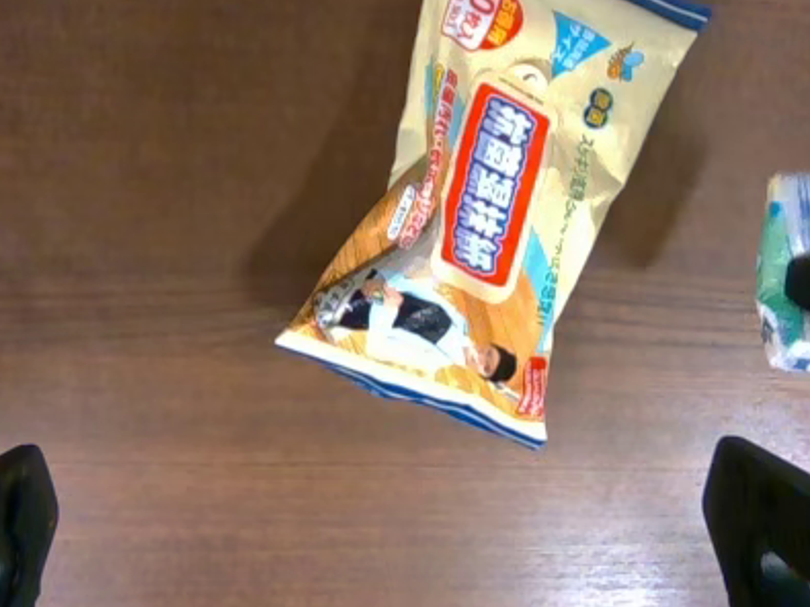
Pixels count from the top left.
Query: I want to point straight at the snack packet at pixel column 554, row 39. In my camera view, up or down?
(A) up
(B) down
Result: A
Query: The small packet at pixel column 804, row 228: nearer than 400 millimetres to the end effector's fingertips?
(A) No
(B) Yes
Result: B
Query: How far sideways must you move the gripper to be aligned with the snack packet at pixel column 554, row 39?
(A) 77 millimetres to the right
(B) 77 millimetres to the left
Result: A
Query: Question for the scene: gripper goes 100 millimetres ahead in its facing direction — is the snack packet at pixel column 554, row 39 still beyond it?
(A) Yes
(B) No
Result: A
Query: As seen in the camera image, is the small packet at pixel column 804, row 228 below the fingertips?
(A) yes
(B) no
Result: B
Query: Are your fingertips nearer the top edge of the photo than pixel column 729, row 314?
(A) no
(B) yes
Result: A
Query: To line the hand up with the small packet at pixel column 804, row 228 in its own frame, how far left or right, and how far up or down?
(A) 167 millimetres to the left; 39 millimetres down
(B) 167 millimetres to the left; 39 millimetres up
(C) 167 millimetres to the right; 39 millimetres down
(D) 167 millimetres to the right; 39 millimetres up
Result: C
